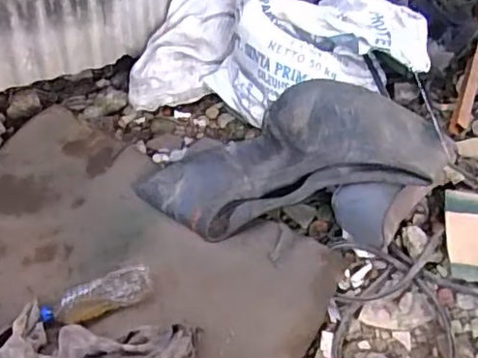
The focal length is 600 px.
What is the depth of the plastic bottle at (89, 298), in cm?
123.9
